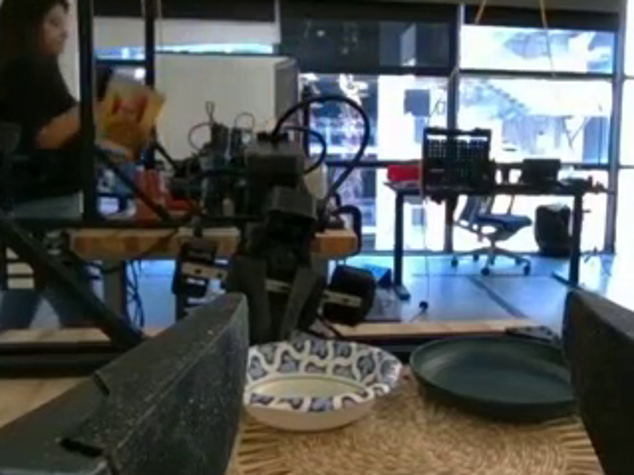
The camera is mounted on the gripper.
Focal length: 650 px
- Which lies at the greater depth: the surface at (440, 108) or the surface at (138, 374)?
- The surface at (440, 108).
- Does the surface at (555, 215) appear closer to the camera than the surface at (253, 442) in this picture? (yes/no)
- No.
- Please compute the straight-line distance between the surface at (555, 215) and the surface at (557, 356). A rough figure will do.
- 302 cm.
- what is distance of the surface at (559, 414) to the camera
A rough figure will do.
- 53 cm.
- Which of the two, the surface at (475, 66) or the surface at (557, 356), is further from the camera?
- The surface at (475, 66).
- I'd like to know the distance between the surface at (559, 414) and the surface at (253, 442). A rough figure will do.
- 26 cm.
